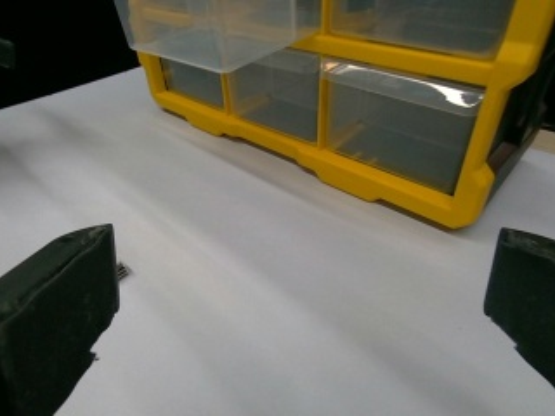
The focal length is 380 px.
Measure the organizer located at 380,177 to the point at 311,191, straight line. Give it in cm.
6.0 centimeters.

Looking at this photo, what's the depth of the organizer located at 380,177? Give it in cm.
30.0 centimeters.

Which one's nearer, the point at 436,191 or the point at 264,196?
The point at 436,191.

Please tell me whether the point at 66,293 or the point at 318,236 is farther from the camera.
The point at 318,236.

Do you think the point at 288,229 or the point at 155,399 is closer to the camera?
The point at 155,399.

